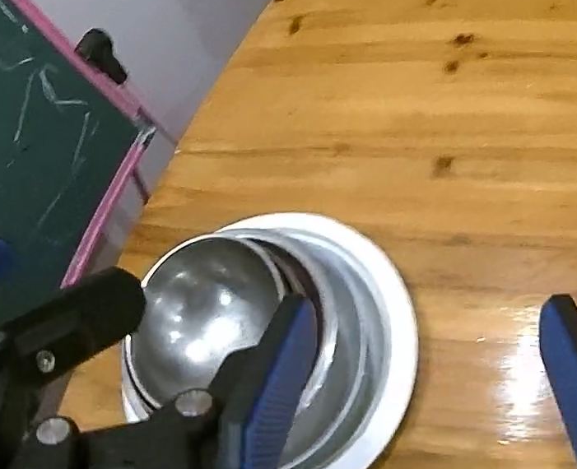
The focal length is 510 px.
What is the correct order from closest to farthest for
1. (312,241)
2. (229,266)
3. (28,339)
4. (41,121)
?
(28,339), (229,266), (312,241), (41,121)

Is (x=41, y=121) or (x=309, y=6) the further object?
(x=41, y=121)

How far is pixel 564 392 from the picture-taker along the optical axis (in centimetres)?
9.3

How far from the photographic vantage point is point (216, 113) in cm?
55.4

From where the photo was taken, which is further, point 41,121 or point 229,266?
point 41,121

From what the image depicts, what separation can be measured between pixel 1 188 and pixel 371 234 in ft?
1.77

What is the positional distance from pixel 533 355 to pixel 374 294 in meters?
0.11

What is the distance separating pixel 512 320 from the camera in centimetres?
30.6

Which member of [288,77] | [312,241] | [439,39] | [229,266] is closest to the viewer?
[229,266]

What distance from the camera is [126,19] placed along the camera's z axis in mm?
1121

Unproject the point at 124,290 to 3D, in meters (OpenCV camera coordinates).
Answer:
(-0.045, 0.016, 0.132)

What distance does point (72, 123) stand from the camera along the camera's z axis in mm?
718

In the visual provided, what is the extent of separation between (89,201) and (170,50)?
70.4 cm

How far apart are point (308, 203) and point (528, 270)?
19.1cm

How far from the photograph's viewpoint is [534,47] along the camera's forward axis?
0.44 metres

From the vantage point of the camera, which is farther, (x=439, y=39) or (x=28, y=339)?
(x=439, y=39)

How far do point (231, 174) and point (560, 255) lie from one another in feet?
1.01

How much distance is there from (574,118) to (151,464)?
16.61 inches

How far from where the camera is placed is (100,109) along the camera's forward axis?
756 millimetres

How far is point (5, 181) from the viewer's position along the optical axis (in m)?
0.63

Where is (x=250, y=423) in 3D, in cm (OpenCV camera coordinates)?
(-0.8, 3.4, 8.6)

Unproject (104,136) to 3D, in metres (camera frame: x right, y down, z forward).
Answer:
(-0.300, -0.143, 0.760)

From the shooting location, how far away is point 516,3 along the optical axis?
0.49 meters
